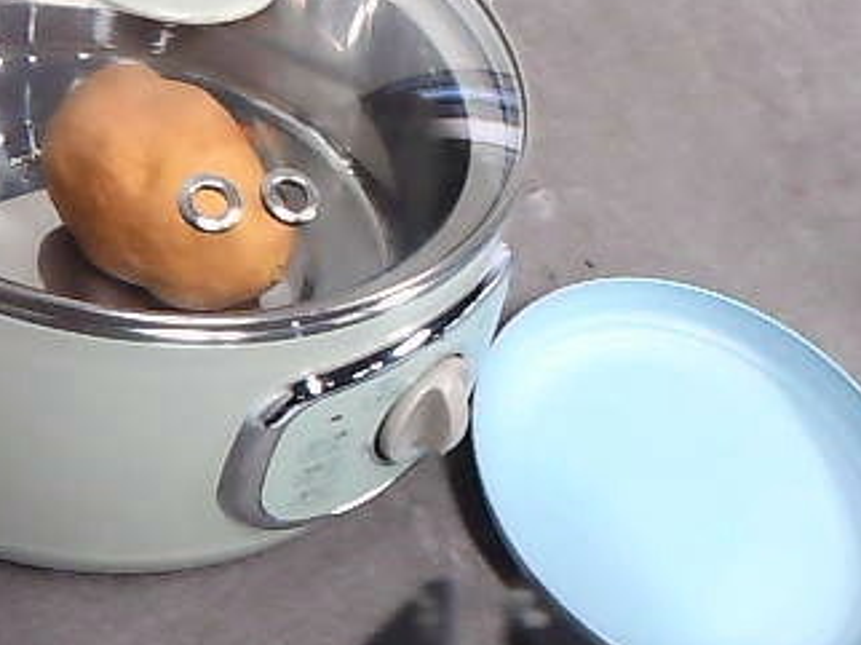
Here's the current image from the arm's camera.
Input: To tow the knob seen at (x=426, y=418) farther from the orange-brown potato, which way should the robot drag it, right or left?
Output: Right
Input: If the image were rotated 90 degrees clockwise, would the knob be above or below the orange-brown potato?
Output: Below
